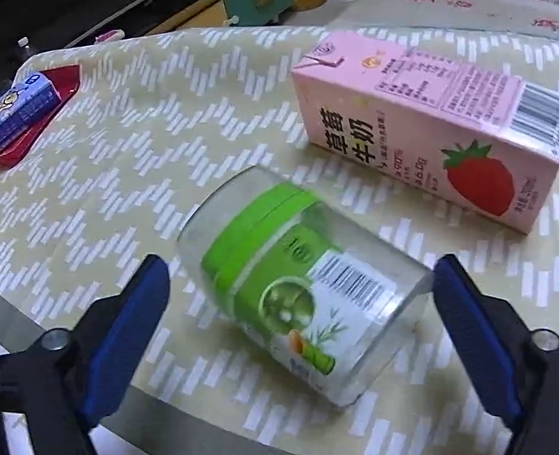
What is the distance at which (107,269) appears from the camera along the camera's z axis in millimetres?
181

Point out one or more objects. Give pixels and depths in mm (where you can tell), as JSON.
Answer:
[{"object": "chevron tablecloth", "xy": [151, 150], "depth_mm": 228}, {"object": "clear plastic jar", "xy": [304, 284]}, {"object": "pink strawberry milk carton", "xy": [437, 131], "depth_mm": 136}]

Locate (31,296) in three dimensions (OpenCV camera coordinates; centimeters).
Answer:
(-13.2, 4.3, 17.9)

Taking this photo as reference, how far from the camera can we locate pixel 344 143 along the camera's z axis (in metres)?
0.18

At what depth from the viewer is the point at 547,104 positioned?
11.8 centimetres

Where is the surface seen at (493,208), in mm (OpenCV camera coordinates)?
(88, -5, 145)

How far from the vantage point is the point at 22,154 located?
0.844 feet

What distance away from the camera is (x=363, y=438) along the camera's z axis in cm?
11.7

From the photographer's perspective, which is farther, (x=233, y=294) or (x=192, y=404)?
(x=192, y=404)

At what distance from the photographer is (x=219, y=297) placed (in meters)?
0.12

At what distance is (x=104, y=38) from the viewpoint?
1209mm

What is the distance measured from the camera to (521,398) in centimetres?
6.1

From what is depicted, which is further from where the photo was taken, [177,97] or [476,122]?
[177,97]

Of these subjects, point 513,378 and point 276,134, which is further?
point 276,134

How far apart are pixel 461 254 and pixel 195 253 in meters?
0.10

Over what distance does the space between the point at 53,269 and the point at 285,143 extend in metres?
0.15

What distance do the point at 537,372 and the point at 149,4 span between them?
5.726 feet

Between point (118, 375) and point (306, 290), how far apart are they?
5.2cm
